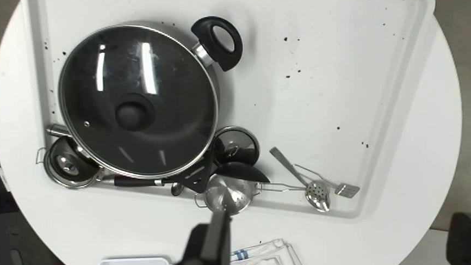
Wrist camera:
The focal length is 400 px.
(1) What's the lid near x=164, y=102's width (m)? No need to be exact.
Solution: 0.24
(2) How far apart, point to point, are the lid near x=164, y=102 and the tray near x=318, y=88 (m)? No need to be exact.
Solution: 0.27
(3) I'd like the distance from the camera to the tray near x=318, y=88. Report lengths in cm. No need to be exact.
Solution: 71
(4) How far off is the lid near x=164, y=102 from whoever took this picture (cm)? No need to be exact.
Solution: 66
